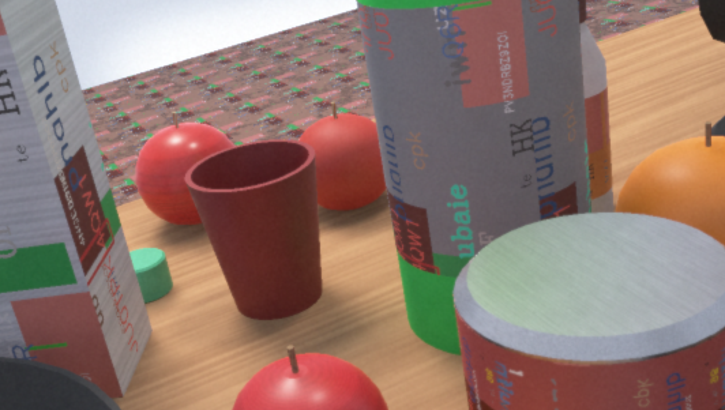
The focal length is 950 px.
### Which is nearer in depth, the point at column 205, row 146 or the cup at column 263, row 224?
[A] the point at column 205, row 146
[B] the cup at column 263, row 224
B

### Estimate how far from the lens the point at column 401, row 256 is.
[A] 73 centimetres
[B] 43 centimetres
B

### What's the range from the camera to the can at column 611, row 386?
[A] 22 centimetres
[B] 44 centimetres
A

